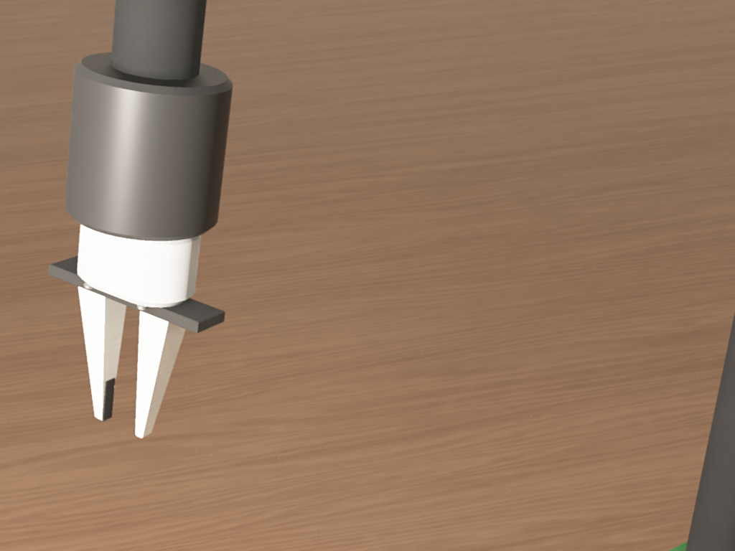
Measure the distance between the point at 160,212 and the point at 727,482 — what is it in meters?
0.367

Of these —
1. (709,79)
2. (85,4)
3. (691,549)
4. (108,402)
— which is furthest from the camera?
(85,4)

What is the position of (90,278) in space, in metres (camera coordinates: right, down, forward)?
(-0.135, 0.001, 0.625)

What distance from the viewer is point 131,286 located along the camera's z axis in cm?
61.3

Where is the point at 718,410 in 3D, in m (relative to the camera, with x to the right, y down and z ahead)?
(0.200, 0.077, 0.731)

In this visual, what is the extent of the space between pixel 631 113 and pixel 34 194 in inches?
33.49

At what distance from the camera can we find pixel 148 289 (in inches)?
24.07

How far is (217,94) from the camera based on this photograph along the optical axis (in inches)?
23.05

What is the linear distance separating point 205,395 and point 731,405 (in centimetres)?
60.2

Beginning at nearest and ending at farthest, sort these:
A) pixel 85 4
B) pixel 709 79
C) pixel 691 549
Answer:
1. pixel 691 549
2. pixel 709 79
3. pixel 85 4

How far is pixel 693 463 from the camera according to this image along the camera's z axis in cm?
109.8

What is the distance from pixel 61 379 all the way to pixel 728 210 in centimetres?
82.3

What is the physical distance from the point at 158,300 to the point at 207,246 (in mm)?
878

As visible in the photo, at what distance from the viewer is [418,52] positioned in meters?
2.133

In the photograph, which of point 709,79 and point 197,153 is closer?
point 197,153

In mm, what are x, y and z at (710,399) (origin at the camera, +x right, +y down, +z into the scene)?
(318, 115, 1187)

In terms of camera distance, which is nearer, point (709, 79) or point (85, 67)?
point (85, 67)

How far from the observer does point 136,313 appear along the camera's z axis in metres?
1.346

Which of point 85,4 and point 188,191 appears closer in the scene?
point 188,191

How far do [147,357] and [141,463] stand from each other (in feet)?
1.623

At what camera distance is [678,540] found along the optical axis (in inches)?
39.64

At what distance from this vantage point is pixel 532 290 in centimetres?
138.0

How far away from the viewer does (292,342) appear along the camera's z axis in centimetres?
128.8
